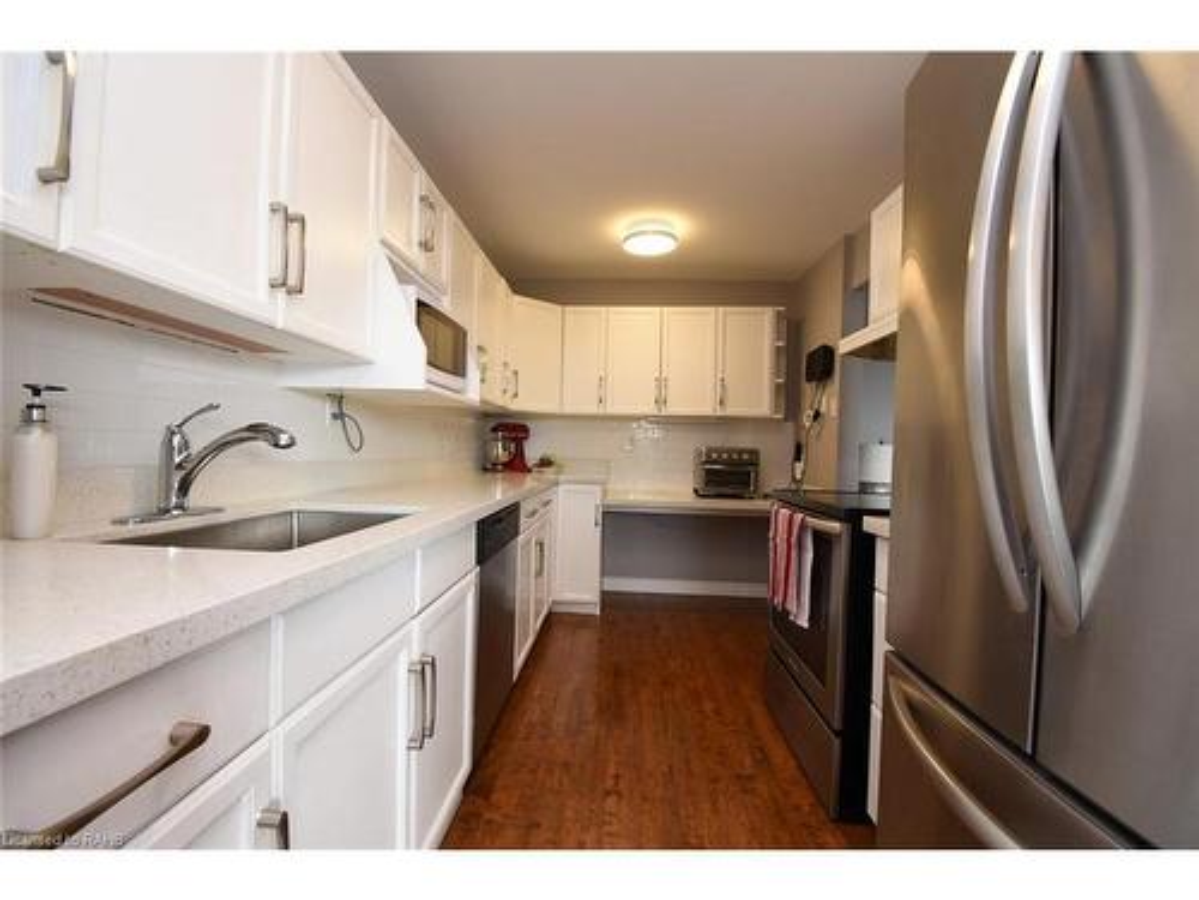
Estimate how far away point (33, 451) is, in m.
0.88
